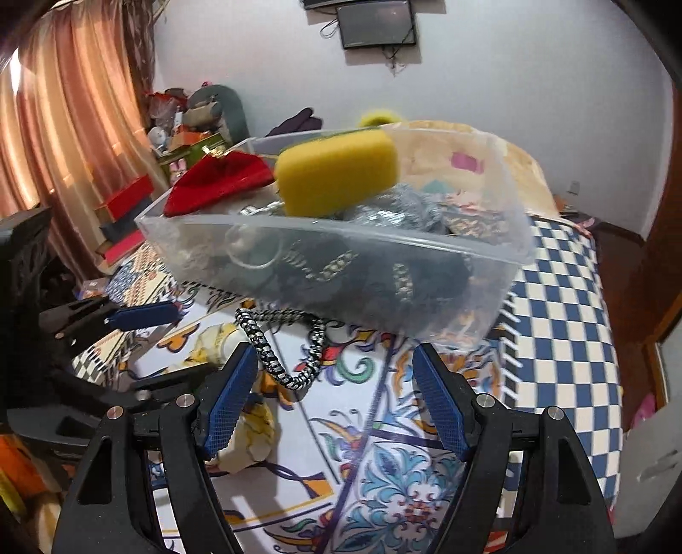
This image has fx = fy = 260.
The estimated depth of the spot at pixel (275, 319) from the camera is 169 mm.
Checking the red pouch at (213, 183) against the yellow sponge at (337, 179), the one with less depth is the yellow sponge.
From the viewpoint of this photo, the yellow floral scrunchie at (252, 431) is 107 mm away.
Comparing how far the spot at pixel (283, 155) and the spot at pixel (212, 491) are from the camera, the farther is the spot at pixel (283, 155).
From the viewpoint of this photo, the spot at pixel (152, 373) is 153 mm away.
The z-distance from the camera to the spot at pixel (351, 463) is 100 mm.
